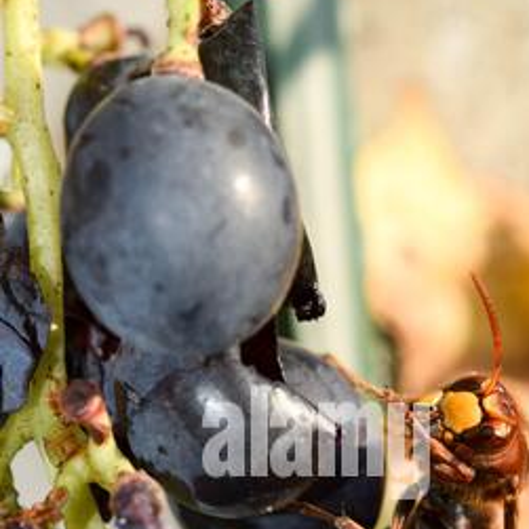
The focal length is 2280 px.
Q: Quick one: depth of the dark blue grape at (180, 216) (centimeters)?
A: Roughly 15.2cm.
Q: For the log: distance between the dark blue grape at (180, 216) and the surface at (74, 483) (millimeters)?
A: Best guess: 24mm.
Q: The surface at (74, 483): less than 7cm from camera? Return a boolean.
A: False
